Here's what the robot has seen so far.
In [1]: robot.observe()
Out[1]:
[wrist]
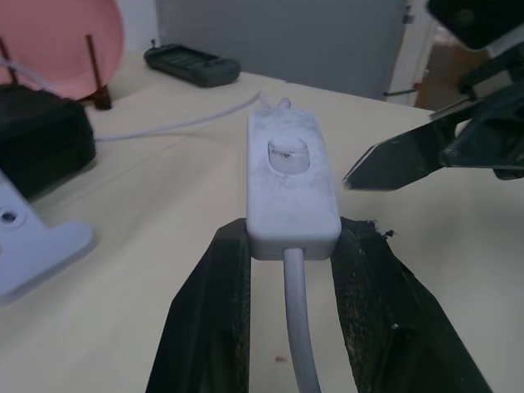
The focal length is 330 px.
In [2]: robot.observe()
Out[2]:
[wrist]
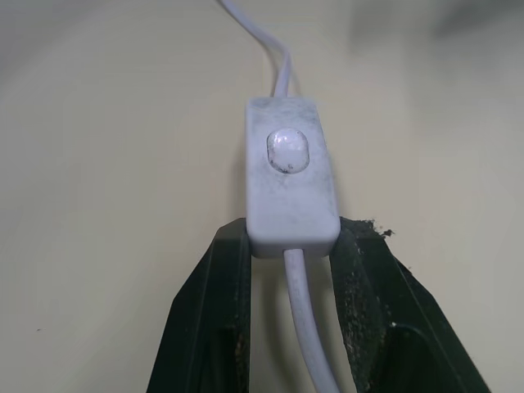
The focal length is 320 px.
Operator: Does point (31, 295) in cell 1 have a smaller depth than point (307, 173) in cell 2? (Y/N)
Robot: N
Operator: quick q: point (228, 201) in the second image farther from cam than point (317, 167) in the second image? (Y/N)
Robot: Y
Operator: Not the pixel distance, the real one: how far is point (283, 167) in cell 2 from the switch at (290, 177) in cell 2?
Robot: 0.003m
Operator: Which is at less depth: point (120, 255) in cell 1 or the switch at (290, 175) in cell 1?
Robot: The switch at (290, 175) in cell 1
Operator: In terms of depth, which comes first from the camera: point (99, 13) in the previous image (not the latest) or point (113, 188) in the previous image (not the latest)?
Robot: Point (113, 188) in the previous image (not the latest)
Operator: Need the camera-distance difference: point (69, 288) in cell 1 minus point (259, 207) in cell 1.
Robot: 0.126m
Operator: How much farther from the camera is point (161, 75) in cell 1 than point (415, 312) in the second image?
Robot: 0.549m
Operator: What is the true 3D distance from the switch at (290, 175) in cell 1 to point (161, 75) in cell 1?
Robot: 0.590m
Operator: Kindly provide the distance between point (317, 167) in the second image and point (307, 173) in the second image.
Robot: 0.004m
